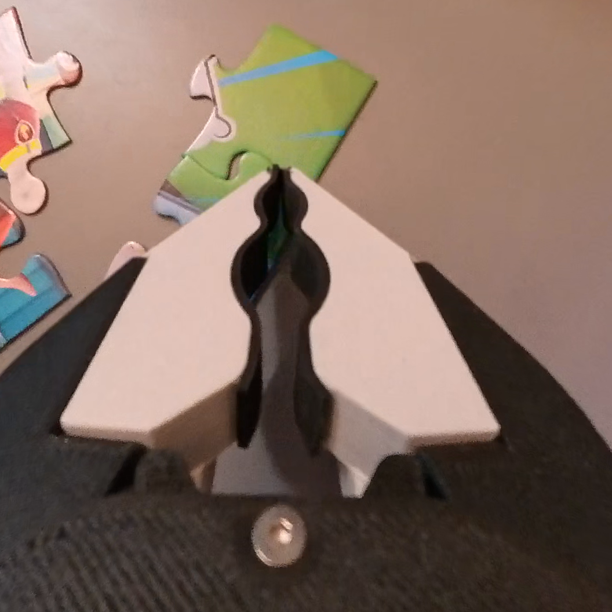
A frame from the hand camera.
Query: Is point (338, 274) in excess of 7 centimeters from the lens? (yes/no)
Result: Yes.
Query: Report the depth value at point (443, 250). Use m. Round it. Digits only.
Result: 0.15
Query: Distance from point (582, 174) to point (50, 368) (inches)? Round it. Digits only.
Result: 6
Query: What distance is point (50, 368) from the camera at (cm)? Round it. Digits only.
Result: 7
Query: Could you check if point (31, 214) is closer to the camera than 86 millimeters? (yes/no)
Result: No.
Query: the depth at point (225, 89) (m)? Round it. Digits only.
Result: 0.15
